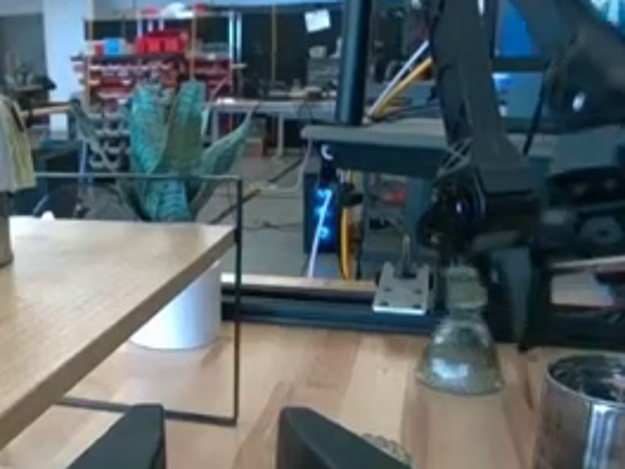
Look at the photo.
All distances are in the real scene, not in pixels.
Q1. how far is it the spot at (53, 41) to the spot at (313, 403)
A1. 3.99 metres

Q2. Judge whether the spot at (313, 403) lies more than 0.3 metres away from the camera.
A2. Yes

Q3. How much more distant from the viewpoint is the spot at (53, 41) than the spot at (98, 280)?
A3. 3.73 metres

